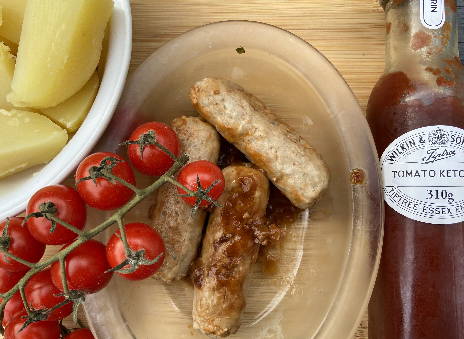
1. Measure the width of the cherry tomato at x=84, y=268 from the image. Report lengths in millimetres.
25 mm
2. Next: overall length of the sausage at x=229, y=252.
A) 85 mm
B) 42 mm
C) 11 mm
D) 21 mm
A) 85 mm
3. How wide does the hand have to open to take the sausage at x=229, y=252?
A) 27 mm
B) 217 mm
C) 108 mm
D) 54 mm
A) 27 mm
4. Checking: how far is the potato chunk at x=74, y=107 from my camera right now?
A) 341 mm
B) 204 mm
B) 204 mm
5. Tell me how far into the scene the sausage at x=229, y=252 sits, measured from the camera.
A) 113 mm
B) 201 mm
B) 201 mm
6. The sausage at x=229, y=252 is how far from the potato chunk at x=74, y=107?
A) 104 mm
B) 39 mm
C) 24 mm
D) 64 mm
A) 104 mm
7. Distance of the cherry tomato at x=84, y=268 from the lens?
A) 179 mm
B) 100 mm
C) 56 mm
A) 179 mm
